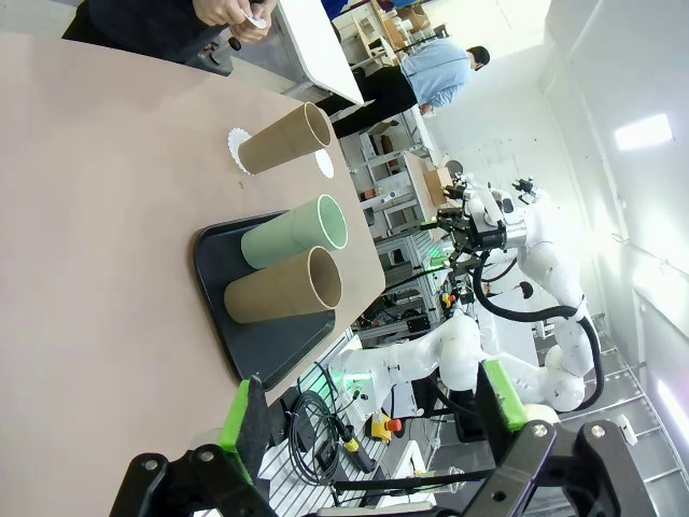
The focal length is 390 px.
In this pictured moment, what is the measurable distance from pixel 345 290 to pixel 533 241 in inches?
17.87

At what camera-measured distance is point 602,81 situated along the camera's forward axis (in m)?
3.18

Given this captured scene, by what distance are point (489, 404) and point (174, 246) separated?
0.48m

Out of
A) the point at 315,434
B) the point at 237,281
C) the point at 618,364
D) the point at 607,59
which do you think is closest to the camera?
the point at 237,281

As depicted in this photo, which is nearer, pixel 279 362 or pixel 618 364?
pixel 279 362

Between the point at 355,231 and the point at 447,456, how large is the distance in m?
3.75

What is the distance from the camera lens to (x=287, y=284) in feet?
1.63

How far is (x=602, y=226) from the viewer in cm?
445.6

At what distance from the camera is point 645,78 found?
2.36 metres

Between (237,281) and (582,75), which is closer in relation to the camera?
(237,281)

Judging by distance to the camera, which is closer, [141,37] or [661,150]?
[141,37]

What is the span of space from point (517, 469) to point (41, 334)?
407 millimetres

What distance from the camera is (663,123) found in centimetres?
232.4

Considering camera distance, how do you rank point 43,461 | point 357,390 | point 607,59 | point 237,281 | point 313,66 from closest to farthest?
point 43,461 → point 237,281 → point 357,390 → point 313,66 → point 607,59

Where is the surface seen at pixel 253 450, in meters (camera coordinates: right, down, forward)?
(-0.030, 0.062, 0.116)

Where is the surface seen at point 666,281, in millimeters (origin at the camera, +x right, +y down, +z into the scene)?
(3213, 186, 2931)

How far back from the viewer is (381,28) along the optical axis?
361.1cm

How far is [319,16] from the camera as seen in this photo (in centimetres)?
148.2

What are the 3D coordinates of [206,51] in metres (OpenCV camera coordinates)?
(-0.345, -0.528, 0.831)

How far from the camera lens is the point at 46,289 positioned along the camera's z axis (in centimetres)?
31.5

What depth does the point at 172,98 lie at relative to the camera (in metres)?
0.55

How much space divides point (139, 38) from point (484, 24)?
5.19 metres

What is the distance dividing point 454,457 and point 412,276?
100.26 inches
